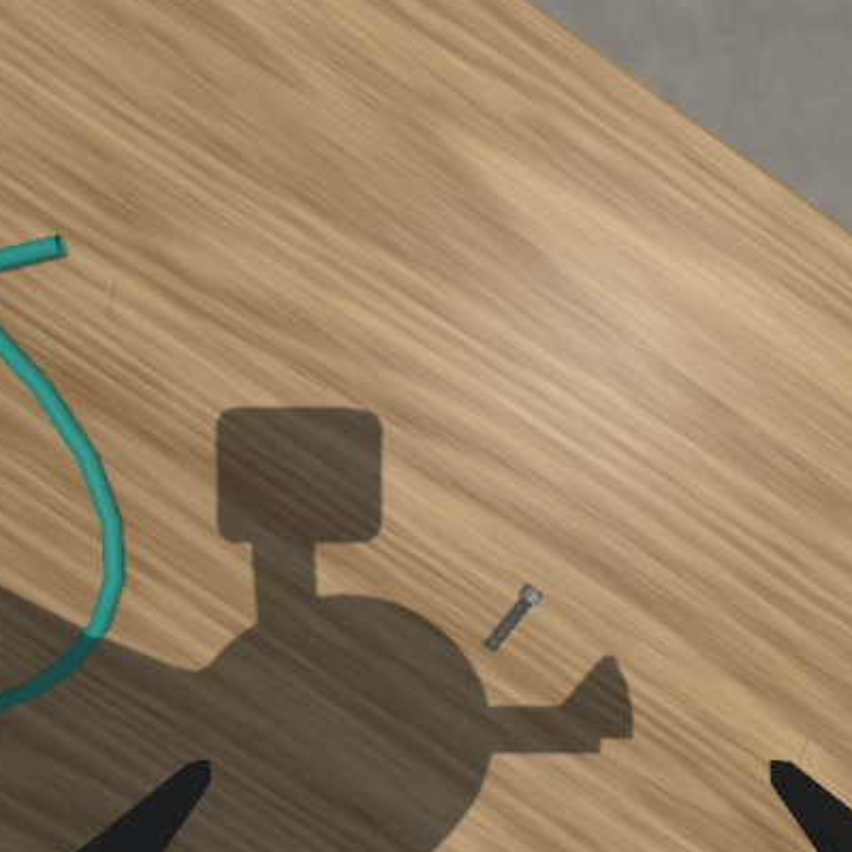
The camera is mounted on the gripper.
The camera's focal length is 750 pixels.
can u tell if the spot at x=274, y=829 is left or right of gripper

With the gripper as reference, the spot at x=274, y=829 sits to the left.

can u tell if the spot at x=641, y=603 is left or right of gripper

With the gripper as reference, the spot at x=641, y=603 sits to the right.

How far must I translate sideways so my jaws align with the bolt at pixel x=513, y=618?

With respect to the gripper tips, the lateral displacement of the bolt at pixel x=513, y=618 is 0.3 inches right.

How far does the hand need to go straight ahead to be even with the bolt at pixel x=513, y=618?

For the fingertips to be even with the bolt at pixel x=513, y=618, the arm must advance 3.8 inches.

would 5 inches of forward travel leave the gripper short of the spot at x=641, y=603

No

